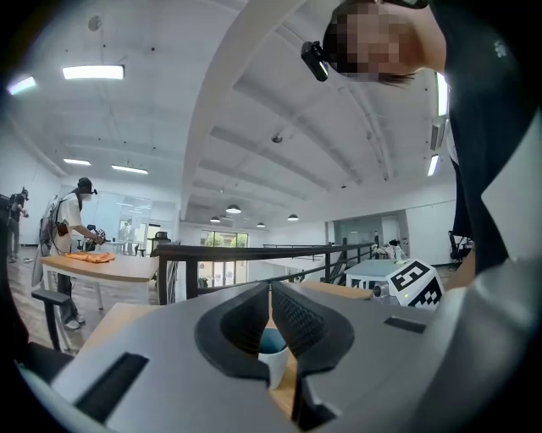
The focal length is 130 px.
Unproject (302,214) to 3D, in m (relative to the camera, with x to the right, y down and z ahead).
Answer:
(1.837, -0.165, 7.370)

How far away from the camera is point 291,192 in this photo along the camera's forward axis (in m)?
6.685

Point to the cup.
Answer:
[273, 345]

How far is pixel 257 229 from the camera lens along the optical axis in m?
8.130

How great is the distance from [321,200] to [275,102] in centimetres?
562.2

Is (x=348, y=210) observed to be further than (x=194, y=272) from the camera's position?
Yes

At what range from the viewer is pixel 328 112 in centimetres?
227.3

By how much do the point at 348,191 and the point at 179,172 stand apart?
311.42 inches

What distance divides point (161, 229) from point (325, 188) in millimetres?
7921

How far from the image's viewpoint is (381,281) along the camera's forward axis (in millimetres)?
942

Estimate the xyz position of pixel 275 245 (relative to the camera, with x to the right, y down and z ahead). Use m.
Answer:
(0.257, 1.716, 7.567)

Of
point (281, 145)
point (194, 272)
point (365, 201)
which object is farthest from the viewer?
point (365, 201)

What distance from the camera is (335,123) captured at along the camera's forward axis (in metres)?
2.514

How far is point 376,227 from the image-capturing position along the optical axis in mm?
5980

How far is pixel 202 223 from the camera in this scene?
22.459 feet

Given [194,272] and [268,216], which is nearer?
[194,272]

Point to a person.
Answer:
(71, 226)

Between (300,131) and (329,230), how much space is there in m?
5.675

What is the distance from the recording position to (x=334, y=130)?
2764 mm
